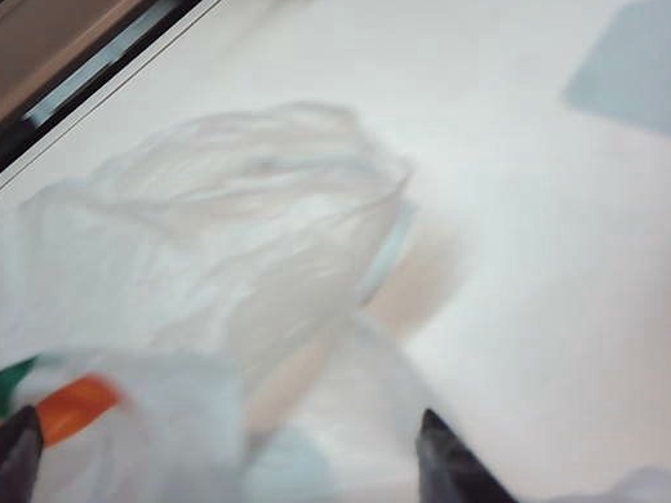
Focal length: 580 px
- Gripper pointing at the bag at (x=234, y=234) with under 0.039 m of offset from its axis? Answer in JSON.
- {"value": false}
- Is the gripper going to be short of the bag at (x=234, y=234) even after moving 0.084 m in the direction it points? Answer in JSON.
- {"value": true}
